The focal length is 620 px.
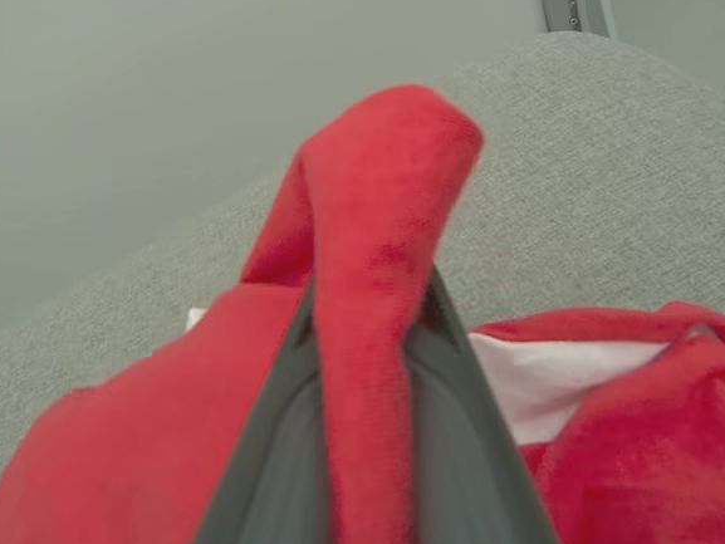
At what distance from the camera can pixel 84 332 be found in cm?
25.8

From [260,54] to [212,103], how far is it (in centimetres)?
6.4

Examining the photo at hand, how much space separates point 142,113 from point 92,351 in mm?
348

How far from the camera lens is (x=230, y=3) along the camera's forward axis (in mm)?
491

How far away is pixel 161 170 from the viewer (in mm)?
589

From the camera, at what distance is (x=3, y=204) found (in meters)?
0.559

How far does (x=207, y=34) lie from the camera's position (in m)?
0.506

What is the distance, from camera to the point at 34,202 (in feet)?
1.877

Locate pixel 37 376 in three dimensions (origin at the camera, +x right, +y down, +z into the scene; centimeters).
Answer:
(-13.2, 4.2, 25.5)

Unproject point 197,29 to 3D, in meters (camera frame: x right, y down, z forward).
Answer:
(-0.138, -0.203, 0.499)

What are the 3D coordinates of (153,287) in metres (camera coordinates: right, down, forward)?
(-0.086, 0.006, 0.258)

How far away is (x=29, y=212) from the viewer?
1.898ft

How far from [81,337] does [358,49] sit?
406mm

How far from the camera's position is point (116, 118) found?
535 mm

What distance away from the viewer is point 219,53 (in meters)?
0.522

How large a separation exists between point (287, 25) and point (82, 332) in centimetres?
36.2
